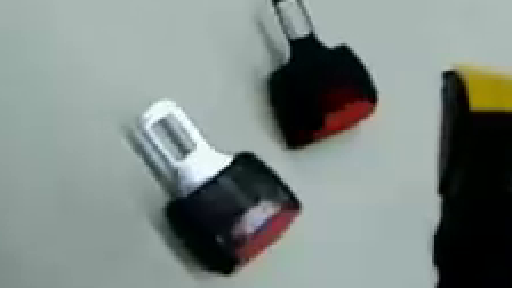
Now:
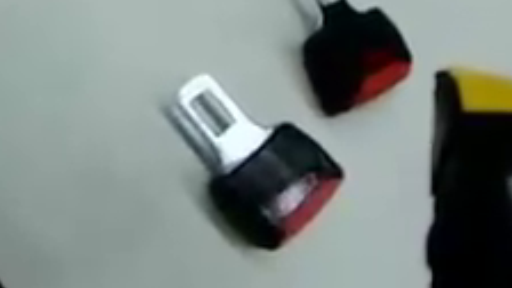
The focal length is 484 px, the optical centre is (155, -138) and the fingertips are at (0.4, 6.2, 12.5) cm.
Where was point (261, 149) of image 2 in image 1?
[220, 176]
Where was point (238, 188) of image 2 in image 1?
[195, 213]
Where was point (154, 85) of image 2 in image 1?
[120, 107]
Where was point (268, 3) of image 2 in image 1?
[237, 35]
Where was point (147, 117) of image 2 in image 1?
[110, 138]
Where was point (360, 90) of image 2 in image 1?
[322, 125]
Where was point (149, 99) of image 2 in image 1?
[113, 120]
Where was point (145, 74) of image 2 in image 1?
[113, 96]
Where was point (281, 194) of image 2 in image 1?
[237, 221]
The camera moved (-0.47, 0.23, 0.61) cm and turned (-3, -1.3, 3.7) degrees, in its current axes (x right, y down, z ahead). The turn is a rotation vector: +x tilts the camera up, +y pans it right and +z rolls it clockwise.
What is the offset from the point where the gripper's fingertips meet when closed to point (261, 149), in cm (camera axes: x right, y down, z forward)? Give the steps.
In image 1: (220, 176)
Lens distortion: too large to triangulate
Depth: about 17.9 cm
Right of the camera: about 4.6 cm
Down from the camera: about 12.4 cm
From the fingertips = (right, down, depth) - fingertips = (4.6, 12.4, 17.9) - (0.4, 6.2, 12.5) = (4.2, 6.2, 5.4) cm
Between the fingers? no
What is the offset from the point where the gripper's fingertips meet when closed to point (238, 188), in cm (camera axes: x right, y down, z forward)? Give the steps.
In image 1: (195, 213)
Lens distortion: too large to triangulate
Depth: about 16.6 cm
Right of the camera: about 3.5 cm
Down from the camera: about 13.6 cm
From the fingertips = (right, down, depth) - fingertips = (3.5, 13.6, 16.6) - (0.4, 6.2, 12.5) = (3.1, 7.4, 4.1) cm
Between the fingers? no
